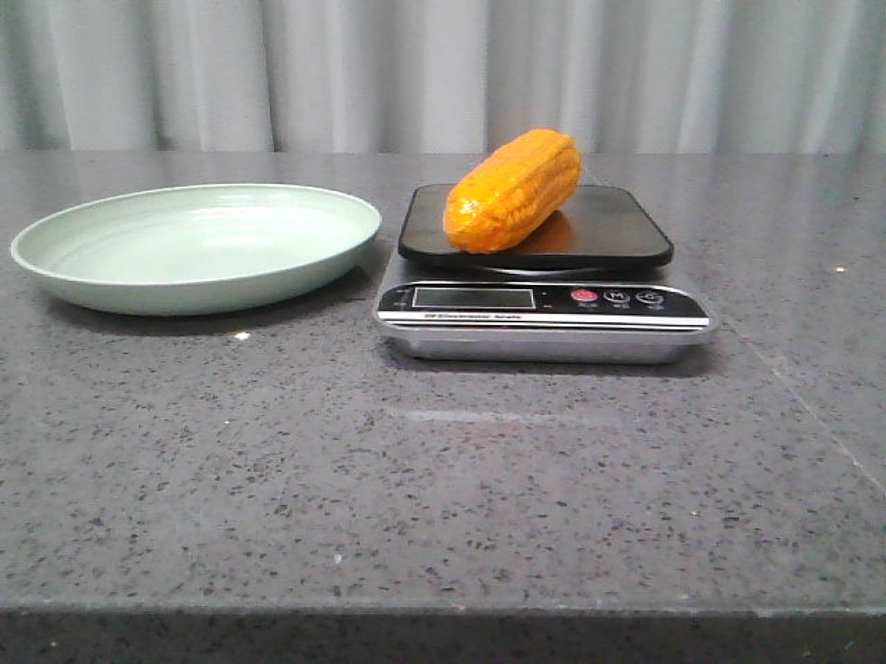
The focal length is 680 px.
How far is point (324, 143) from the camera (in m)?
0.801
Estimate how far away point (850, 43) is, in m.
0.717
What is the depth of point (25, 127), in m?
0.794
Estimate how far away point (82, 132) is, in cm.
75.7
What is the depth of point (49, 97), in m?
0.817
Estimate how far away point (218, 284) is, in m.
0.309
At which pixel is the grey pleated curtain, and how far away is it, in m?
(79, 78), 0.734 m
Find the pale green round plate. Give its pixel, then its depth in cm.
(114, 253), 42.5 cm
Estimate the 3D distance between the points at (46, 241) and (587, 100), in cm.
55.8
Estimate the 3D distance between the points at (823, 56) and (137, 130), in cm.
75.7
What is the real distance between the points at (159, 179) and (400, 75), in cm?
31.8
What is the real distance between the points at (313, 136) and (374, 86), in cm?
9.4
